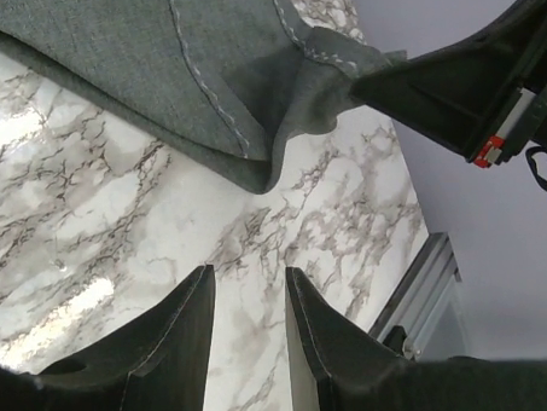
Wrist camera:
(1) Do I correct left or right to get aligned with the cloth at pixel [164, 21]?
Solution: left
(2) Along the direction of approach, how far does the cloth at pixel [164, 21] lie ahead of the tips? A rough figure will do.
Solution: roughly 0.26 meters
